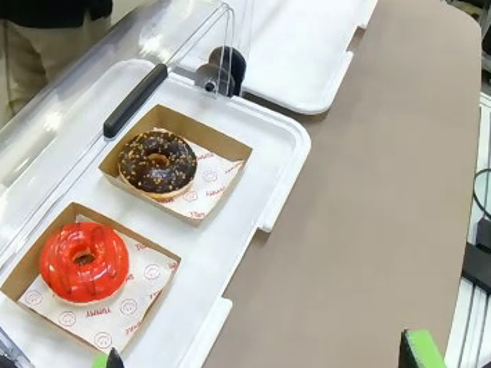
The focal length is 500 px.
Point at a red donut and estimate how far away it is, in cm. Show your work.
Location: (85, 258)
Opposite edges: (40, 263), (127, 263)
Apparent span = 127 - 40 = 87 px
Actual span ~ 9.1 cm
Depth = focal length * actual span / apparent span = 500 * 9.1 / 87 = 52.3 cm
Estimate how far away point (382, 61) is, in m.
0.812
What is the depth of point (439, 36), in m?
0.894
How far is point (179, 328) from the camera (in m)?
0.492
